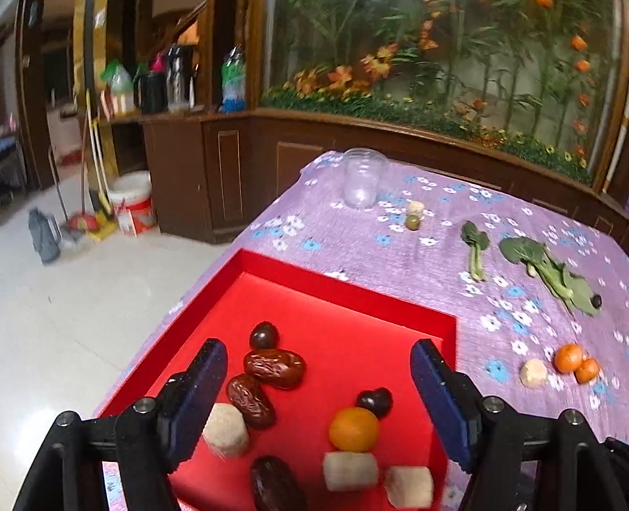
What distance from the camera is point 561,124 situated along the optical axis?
0.994 meters

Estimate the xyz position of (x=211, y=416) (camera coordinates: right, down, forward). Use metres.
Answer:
(-0.068, 0.105, 0.170)

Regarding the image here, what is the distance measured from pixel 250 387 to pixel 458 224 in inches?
17.35

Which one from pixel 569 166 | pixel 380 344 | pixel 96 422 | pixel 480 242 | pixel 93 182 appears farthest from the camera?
pixel 93 182

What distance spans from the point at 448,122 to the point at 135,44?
6.362 feet

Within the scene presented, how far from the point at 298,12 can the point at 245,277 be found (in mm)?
1356

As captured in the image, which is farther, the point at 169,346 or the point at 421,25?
the point at 421,25

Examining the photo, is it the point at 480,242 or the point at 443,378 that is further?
the point at 480,242

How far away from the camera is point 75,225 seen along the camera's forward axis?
1.639m

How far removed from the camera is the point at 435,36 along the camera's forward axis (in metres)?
0.965

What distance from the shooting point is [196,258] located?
1565 mm

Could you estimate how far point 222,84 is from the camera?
124.0 cm

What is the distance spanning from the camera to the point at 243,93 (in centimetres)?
126.4

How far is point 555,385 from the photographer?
22.7cm

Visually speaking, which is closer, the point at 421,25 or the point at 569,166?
the point at 421,25

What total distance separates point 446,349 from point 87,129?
217.2 cm

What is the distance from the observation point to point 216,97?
1320 mm

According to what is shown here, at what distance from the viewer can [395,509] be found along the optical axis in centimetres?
14.9

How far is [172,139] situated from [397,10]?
121.8cm

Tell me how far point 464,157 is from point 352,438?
130.0cm

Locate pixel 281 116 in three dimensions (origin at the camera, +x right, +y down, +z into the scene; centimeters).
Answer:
(-15.5, -63.9, 128.0)

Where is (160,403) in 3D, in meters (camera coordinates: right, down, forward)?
(-0.044, 0.042, 0.071)

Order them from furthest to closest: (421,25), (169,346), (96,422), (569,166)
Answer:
(569,166) > (421,25) > (169,346) > (96,422)
